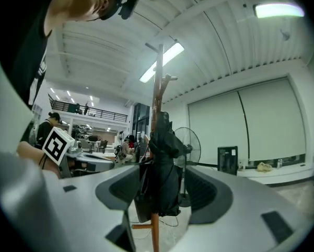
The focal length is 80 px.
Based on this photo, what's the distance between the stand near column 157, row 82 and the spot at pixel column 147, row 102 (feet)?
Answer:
9.8 ft
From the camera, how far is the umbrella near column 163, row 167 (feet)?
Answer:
0.6 ft
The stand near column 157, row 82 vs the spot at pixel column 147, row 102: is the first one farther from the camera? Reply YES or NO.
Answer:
NO
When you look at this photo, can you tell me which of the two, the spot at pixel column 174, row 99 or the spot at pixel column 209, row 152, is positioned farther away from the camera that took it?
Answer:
the spot at pixel column 174, row 99
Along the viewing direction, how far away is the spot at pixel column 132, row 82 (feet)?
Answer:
7.2 ft
